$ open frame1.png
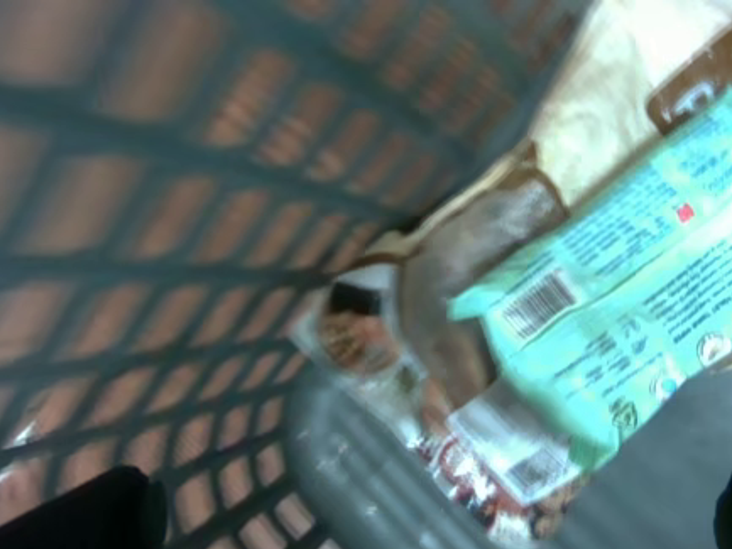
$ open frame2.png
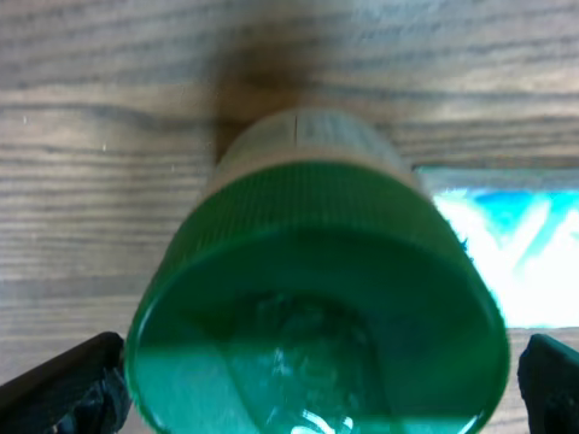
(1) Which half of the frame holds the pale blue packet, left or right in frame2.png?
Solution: right
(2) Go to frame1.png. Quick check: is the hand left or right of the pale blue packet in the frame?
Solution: left
